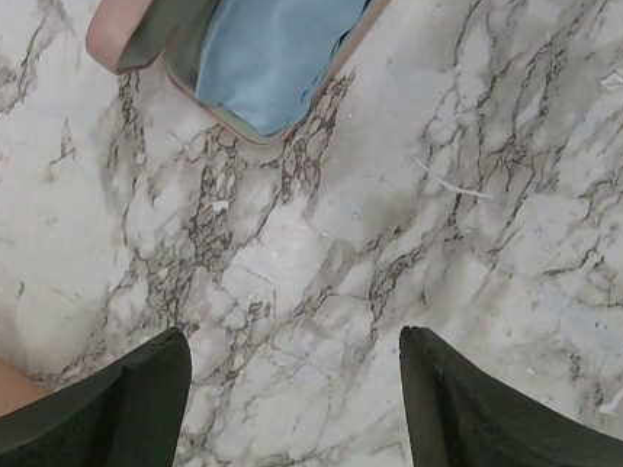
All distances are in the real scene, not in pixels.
Prompt: Straight-line distance, point x=198, y=335 to point x=206, y=67? Roughly is fine.
Response: 14 centimeters

Prompt: How far off is point x=84, y=225 from whoever took this picture? Roughly is fine.
Response: 31 centimeters

Prompt: Depth estimate for point x=474, y=279, please. Roughly is fine.
Response: 28 centimeters

Prompt: How far off is point x=198, y=335 from whoever took this picture? Roughly is fine.
Response: 31 centimeters

Prompt: Say how far point x=513, y=242 is from point x=84, y=225. Roughly is fine.
Response: 22 centimeters

Prompt: So how far is point x=474, y=279 from point x=572, y=128? Roughly is fine.
Response: 8 centimeters

Prompt: Report the depth value at point x=572, y=128. Roughly is fine.
Response: 26 centimeters

Prompt: what is distance of point x=513, y=242 to the camera
Roughly is fine.
Response: 27 centimeters

